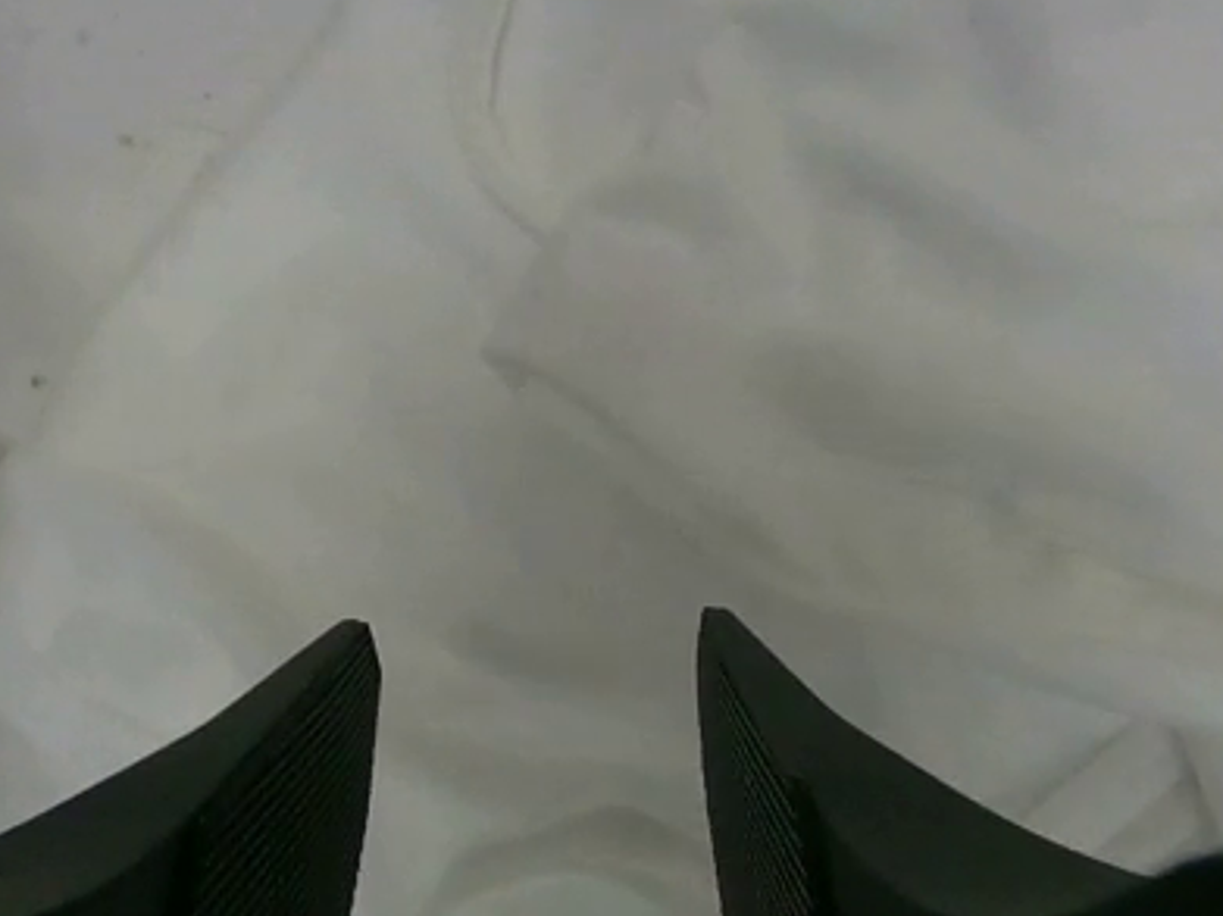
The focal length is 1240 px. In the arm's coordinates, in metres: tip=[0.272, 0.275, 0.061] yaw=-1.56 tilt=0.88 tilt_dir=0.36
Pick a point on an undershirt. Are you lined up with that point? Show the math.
Undershirt: at (1008, 289)
Going straight down, the gripper lands at: (649, 594)
Error right in the picture ≈ 0.051 m
Error up in the picture ≈ 0.043 m
Picture right, in the arm's axes = (cos(yaw), sin(yaw)) = (cos(-1.56), sin(-1.56)) = (0.011, -1.000)
Picture up, in the arm's axes = (-sin(yaw), cos(yaw)) = (1.000, 0.011)
Move = error right · picture right + error up · picture up = 0.051 · (0.011, -1.000) + 0.043 · (1.000, 0.011) = (0.044, -0.051) m
New position = tip + move = (0.272, 0.275) + (0.044, -0.051) = (0.316, 0.224) m
Distance to move = √(0.044² + (-0.051)²) = 0.067 m
Lined up (within 0.02 m)? 0.067 ≥ 0.02, so no
